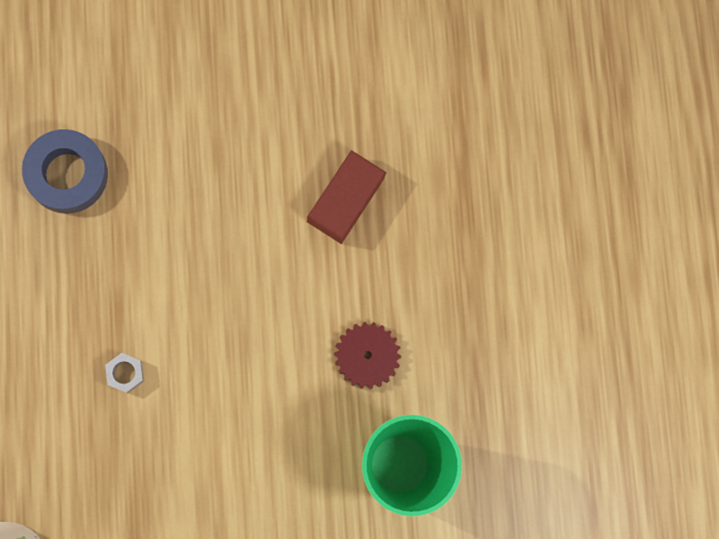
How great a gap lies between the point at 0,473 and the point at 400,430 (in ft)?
0.971

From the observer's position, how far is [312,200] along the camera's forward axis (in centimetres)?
94.4

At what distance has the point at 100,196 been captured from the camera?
93.3 centimetres

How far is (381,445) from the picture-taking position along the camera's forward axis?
91.5 cm

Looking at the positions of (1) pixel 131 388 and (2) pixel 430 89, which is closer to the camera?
(1) pixel 131 388

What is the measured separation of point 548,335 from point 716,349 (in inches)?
5.19

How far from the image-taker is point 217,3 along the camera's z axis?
963 millimetres

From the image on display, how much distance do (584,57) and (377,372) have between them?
303mm

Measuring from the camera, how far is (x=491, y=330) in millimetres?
938

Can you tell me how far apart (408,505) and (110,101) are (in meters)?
0.384

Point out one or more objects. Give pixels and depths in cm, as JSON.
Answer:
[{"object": "gear", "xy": [372, 345], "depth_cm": 92.1}]

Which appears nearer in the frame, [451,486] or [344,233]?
[451,486]

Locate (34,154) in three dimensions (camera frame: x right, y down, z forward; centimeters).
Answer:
(-24.4, -8.6, 91.7)

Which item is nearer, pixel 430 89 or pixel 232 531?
pixel 232 531

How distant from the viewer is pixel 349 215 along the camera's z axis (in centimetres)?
91.8

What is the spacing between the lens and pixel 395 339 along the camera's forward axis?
92.3 centimetres

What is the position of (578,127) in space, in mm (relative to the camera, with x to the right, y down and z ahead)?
(173, -113, 966)

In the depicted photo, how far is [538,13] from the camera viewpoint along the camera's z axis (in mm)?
979
